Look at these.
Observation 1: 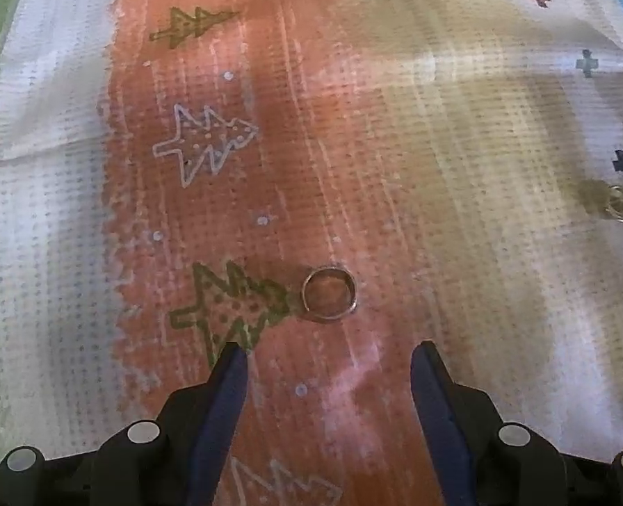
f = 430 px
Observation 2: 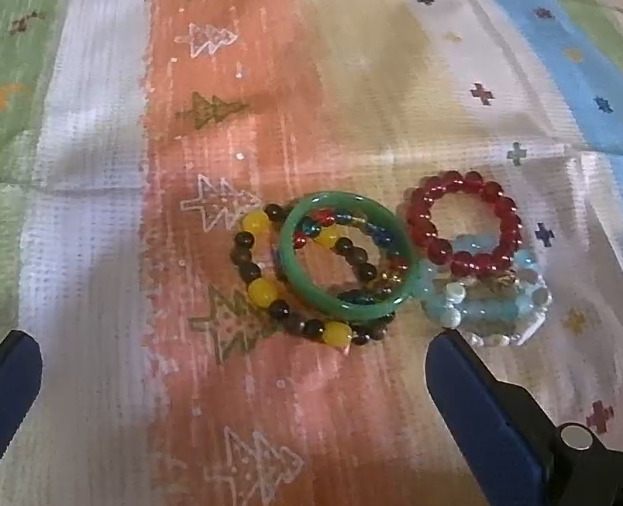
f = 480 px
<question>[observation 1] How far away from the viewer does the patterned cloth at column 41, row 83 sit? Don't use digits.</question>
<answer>sixteen centimetres</answer>
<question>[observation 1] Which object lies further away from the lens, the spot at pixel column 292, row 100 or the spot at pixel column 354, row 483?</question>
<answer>the spot at pixel column 292, row 100</answer>
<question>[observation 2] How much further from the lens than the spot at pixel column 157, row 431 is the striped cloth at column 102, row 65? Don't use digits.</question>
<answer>nine centimetres</answer>
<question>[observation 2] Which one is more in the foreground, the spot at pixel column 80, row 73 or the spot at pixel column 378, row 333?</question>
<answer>the spot at pixel column 378, row 333</answer>
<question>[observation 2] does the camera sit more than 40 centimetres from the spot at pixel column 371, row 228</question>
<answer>no</answer>
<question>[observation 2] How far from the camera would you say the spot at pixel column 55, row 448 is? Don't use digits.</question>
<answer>seventeen centimetres</answer>
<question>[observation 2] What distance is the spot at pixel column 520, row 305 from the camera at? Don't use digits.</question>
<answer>twenty-four centimetres</answer>
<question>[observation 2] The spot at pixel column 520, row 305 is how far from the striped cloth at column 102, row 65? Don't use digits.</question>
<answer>thirty centimetres</answer>
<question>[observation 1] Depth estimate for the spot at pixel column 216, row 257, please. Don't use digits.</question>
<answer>fifteen centimetres</answer>
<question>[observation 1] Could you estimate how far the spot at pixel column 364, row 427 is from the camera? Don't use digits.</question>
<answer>thirteen centimetres</answer>
